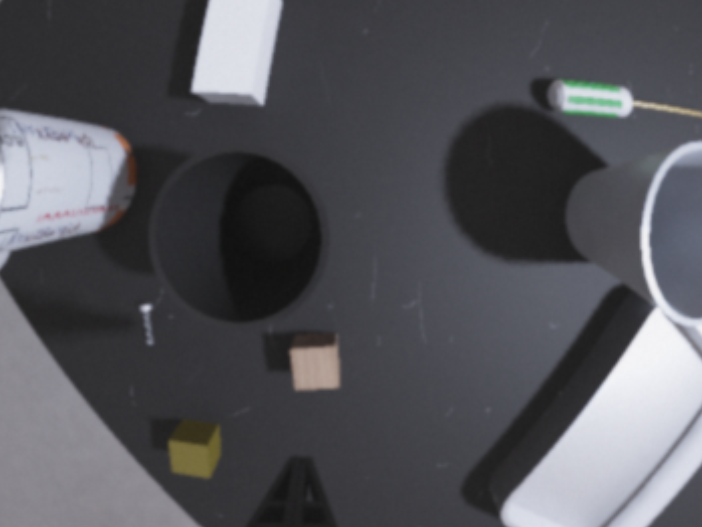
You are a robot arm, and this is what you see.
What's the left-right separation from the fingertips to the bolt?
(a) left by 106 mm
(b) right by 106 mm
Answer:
(a) left by 106 mm
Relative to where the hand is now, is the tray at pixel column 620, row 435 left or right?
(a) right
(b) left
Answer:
(a) right
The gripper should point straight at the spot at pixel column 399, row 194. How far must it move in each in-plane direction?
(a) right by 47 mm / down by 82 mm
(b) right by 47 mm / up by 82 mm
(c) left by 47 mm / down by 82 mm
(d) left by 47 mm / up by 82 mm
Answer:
(b) right by 47 mm / up by 82 mm
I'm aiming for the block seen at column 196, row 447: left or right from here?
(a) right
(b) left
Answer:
(b) left
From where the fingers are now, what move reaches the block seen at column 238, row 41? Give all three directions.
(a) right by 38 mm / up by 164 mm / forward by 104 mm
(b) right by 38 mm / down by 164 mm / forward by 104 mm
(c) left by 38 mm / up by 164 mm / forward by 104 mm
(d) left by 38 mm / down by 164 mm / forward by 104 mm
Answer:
(c) left by 38 mm / up by 164 mm / forward by 104 mm
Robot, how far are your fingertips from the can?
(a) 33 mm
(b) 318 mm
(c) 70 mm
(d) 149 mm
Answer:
(d) 149 mm
